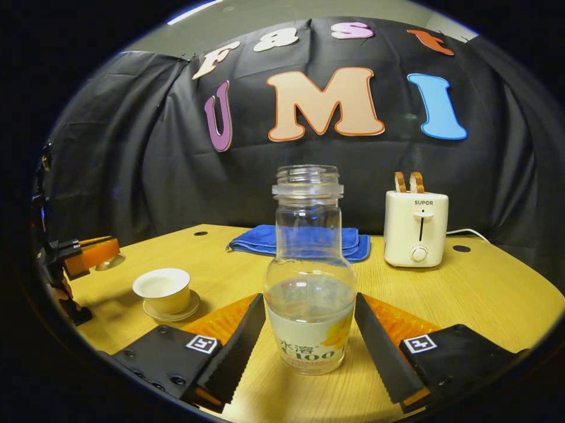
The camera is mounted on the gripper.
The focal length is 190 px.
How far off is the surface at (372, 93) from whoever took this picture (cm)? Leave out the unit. 41.6
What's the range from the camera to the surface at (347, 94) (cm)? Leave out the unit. 45.1
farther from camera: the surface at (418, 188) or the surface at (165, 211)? surface at (165, 211)
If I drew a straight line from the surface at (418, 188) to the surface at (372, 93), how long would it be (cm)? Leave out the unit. 37.4
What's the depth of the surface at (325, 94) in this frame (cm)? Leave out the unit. 47.9
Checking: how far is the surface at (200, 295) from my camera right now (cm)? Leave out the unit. 26.3
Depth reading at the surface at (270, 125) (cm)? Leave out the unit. 58.6
